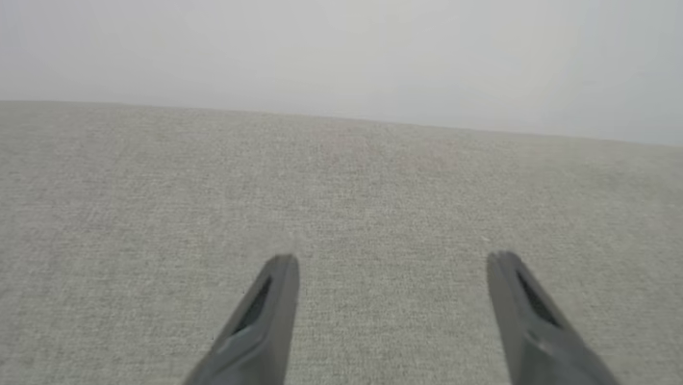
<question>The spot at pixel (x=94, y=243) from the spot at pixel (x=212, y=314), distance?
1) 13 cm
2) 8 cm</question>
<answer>2) 8 cm</answer>
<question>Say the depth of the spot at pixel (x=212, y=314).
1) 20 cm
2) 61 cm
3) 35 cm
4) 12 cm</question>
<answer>1) 20 cm</answer>
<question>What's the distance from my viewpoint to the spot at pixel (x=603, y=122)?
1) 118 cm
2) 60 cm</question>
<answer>2) 60 cm</answer>
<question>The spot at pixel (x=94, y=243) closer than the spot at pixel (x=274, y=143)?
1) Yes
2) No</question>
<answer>1) Yes</answer>
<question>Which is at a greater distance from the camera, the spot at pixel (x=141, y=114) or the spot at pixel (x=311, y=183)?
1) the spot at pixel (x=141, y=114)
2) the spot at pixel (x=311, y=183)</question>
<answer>1) the spot at pixel (x=141, y=114)</answer>
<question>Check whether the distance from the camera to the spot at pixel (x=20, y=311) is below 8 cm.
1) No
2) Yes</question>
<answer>1) No</answer>
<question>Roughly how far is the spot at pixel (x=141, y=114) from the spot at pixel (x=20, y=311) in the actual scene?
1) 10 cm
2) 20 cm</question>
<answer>2) 20 cm</answer>
